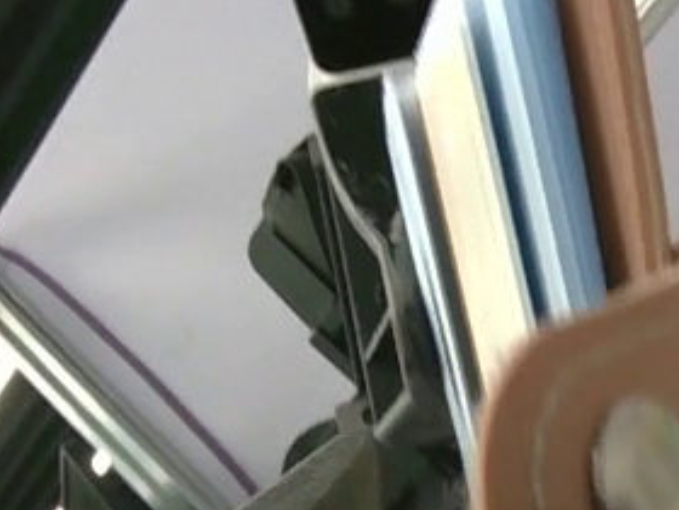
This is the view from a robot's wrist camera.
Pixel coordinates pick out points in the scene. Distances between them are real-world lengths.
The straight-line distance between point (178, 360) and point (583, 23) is 76 centimeters.
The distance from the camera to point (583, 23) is 11 centimeters.
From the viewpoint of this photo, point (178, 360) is 85 centimeters away.
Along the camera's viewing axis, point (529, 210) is 11 centimeters out.
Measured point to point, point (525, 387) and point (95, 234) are 82 centimeters apart.
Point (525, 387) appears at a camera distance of 9 centimeters.
